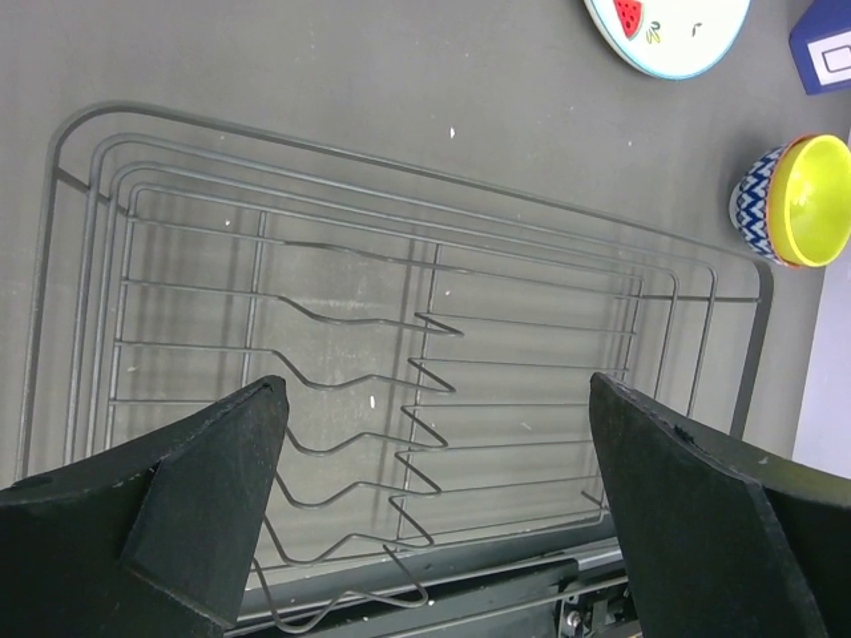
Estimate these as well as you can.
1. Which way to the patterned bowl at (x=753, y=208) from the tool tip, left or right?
right
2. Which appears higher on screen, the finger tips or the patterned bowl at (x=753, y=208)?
the patterned bowl at (x=753, y=208)
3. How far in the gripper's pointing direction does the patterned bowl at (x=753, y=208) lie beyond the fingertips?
about 11.4 inches
